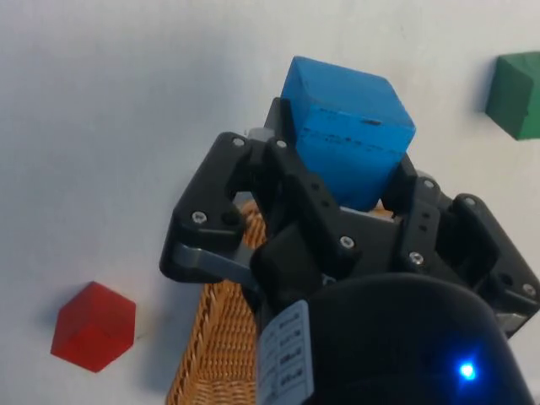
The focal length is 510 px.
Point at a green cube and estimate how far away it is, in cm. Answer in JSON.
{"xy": [512, 107], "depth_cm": 39.0}
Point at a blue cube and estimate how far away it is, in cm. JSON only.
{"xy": [353, 124], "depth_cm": 19.1}
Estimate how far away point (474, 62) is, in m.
0.397
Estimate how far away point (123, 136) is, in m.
0.384
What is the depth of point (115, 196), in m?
0.414
